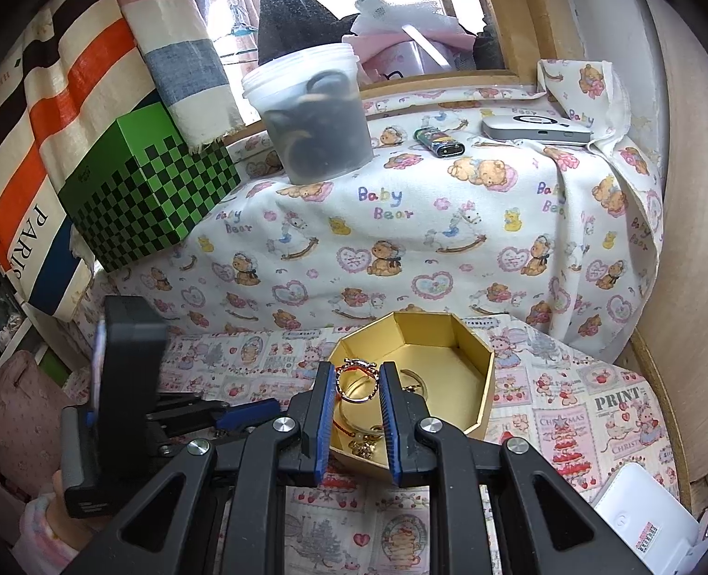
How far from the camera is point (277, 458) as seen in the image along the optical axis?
0.066m

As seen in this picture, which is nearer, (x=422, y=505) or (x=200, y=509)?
(x=200, y=509)

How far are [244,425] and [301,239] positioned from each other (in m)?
0.152

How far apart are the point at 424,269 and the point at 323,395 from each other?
16.2cm

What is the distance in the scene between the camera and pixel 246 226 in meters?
0.225

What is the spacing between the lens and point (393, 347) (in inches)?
9.43

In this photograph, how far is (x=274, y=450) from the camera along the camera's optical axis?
2.60 inches

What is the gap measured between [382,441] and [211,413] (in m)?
0.126

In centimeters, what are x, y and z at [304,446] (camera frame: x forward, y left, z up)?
(7.3, 1.5, -4.6)

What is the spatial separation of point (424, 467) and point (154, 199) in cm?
25.7

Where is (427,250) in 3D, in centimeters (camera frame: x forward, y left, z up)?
(21.6, -5.7, 2.9)

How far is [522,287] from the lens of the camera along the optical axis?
0.219 meters

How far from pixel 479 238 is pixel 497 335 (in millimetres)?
93

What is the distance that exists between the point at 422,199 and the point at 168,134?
0.234m

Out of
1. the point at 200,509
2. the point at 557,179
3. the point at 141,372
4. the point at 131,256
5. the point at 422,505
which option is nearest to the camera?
the point at 200,509

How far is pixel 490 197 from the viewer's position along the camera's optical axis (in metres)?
0.174

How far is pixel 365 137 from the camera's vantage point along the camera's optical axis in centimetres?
20.7

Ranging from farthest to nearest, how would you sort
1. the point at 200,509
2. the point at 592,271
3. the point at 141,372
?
1. the point at 592,271
2. the point at 141,372
3. the point at 200,509

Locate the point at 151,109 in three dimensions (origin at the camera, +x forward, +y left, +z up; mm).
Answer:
(169, 181, 162)

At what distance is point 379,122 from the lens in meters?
0.252

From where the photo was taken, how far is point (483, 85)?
0.224m

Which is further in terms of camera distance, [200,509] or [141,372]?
[141,372]

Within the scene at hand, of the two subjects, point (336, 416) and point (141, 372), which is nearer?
point (141, 372)
